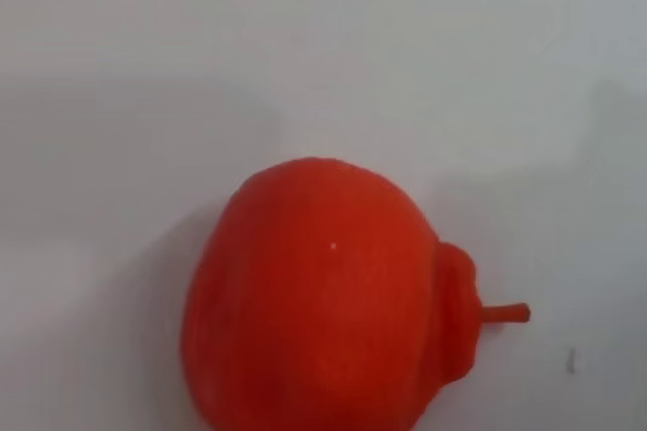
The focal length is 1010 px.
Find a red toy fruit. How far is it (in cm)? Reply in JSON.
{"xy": [325, 313], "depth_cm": 24.9}
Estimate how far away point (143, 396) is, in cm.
29.3
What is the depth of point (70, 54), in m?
0.33
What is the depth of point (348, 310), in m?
0.25
